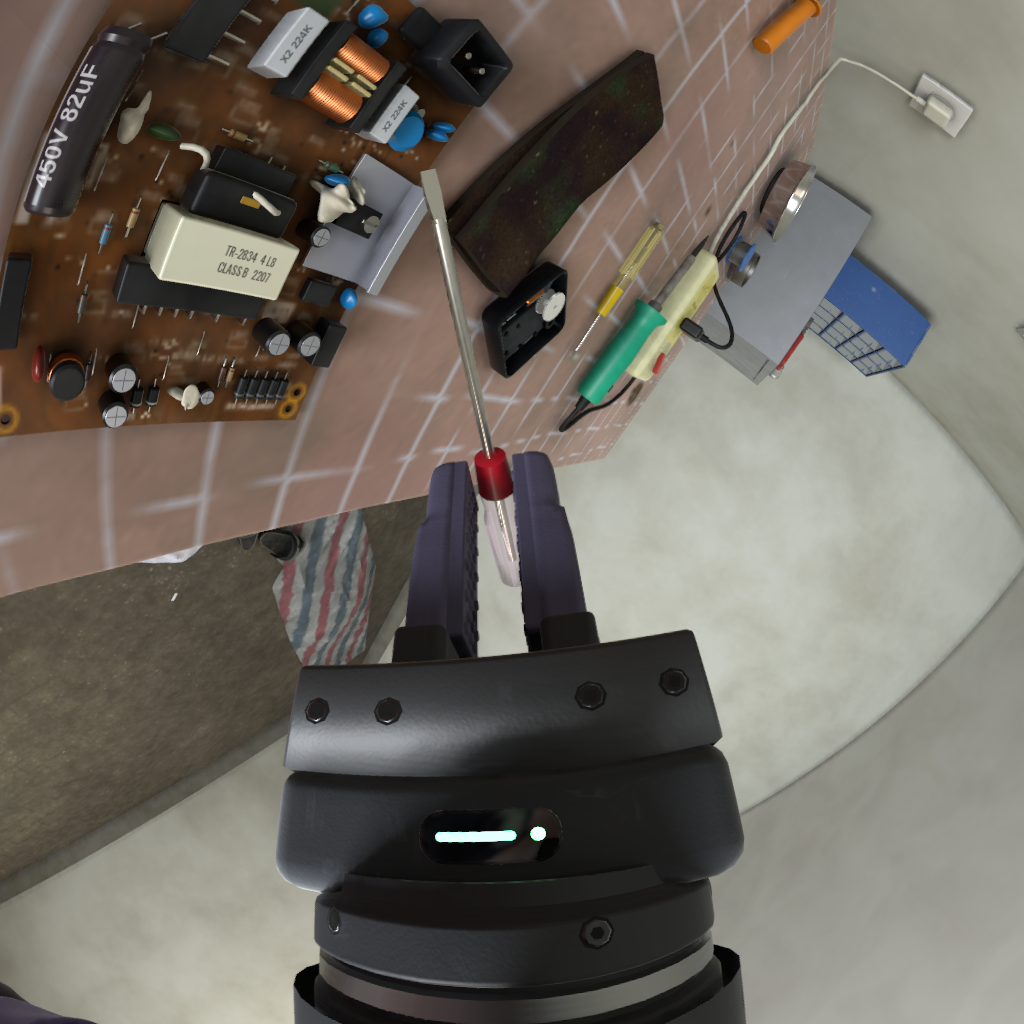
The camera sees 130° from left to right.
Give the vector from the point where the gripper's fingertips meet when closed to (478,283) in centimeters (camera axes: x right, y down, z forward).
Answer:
(-1.1, -10.3, 7.4)

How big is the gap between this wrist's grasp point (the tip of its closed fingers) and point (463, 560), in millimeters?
37

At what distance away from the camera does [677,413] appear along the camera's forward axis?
1848mm

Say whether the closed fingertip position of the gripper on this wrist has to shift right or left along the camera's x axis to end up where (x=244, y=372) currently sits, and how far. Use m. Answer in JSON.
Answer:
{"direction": "left", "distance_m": 0.085}

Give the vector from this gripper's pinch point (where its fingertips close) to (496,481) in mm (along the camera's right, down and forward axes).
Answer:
(1, 1, -4)

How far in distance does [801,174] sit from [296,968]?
11.211 feet

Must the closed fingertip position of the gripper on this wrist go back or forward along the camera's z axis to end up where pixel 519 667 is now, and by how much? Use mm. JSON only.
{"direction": "back", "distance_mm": 62}

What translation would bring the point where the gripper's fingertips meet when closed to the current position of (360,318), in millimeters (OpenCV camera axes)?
(-55, -68, 33)

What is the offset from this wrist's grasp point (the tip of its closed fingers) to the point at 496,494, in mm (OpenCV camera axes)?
(1, 5, -1)

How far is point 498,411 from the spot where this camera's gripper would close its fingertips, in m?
0.209

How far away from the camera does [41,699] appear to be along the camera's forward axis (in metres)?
0.744

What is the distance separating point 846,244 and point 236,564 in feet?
6.267

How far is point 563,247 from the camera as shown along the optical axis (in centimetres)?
23.4

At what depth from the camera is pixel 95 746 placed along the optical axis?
1.055 meters

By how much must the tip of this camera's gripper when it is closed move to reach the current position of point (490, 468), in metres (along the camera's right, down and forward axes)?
(-0.001, -0.002, -0.007)

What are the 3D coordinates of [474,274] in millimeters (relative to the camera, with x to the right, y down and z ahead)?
(-18, -114, 196)

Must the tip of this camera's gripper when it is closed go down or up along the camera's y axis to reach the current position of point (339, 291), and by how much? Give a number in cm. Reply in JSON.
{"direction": "up", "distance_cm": 6.9}

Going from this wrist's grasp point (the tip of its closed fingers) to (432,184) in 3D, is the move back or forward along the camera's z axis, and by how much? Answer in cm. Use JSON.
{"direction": "back", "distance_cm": 5.6}

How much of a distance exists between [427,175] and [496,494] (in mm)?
86

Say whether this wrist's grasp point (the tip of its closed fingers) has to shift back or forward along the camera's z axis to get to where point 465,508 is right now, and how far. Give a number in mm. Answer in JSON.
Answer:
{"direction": "back", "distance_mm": 19}
